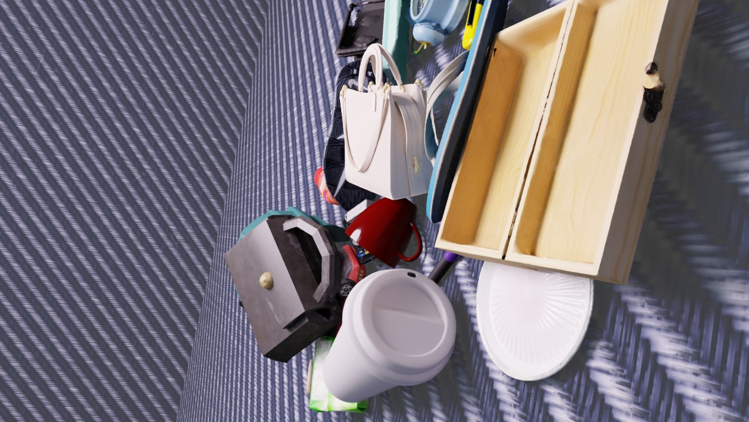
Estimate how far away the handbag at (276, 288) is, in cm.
81.6
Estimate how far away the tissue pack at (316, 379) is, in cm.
80.0
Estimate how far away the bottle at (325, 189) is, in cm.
106.6
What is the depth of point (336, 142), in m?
0.880
